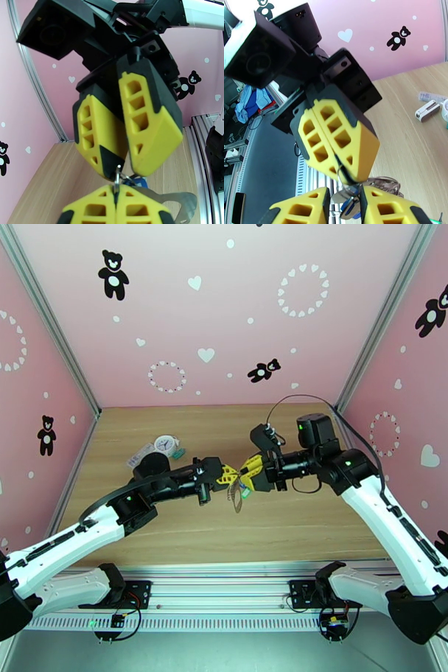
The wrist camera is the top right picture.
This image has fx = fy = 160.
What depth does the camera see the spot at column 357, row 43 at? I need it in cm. 68.2 centimetres
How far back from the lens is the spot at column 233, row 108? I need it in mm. 2671 millimetres
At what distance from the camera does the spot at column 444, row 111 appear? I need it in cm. 43.1 centimetres
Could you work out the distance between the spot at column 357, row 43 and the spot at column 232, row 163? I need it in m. 0.918 metres
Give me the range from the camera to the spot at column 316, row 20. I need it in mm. 601 millimetres
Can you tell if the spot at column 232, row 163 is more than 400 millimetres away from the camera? yes
